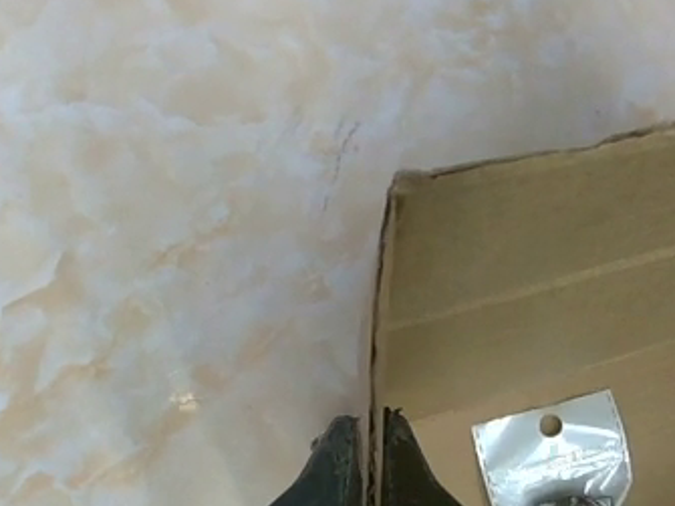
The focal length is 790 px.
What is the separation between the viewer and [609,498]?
0.836 feet

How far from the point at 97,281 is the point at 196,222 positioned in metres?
0.037

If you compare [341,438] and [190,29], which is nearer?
[341,438]

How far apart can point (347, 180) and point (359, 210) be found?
0.036 feet

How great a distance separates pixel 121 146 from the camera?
265 millimetres

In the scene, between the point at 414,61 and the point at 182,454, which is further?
the point at 414,61

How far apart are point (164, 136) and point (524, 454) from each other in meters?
0.159

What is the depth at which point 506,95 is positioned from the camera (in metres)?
0.286

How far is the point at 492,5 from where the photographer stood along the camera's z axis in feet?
0.951

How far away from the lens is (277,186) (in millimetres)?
270

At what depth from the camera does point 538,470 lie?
25.2cm

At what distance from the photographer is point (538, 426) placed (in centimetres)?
25.3

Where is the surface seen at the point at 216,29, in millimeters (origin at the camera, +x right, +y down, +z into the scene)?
(-40, -74, 275)

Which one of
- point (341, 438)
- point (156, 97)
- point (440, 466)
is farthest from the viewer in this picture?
point (156, 97)

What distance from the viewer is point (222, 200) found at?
267mm

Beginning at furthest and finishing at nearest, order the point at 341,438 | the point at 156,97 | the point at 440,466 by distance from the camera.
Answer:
the point at 156,97, the point at 440,466, the point at 341,438

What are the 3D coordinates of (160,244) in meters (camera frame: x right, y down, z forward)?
(-0.058, -0.002, 0.262)

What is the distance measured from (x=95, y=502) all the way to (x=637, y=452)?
0.181 m

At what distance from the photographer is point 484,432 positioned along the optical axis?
25.1cm

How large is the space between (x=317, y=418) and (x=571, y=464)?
0.283 ft

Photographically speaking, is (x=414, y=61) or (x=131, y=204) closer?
(x=131, y=204)

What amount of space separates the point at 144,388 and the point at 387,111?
0.125 metres

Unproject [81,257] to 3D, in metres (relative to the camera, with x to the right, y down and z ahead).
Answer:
(-0.082, 0.002, 0.258)
